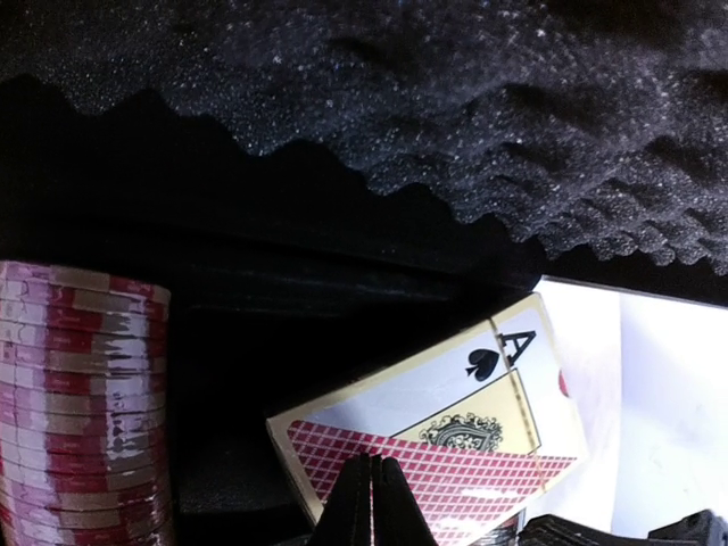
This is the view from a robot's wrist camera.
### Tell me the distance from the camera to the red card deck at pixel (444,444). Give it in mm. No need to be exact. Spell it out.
One hundred millimetres.

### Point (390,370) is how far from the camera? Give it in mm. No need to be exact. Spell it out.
One hundred one millimetres.

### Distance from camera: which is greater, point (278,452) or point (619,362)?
Point (619,362).

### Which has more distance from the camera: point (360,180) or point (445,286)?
Point (445,286).

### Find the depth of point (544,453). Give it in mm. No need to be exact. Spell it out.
One hundred eight millimetres.

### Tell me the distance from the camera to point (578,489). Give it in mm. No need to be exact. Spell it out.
Two hundred ninety-five millimetres.

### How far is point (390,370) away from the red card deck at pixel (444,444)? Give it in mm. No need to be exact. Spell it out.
Twenty-six millimetres.

